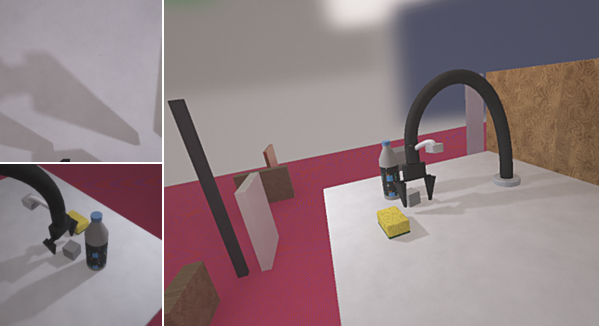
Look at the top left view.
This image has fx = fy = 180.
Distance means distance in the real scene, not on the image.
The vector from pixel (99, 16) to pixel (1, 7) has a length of 0.109 m.
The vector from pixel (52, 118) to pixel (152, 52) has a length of 0.133 m.
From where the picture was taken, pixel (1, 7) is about 0.202 m away.
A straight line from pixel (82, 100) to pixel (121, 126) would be 0.050 m long.
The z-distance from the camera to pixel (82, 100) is 0.190 m.
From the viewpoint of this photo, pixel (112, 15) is 0.202 m away.
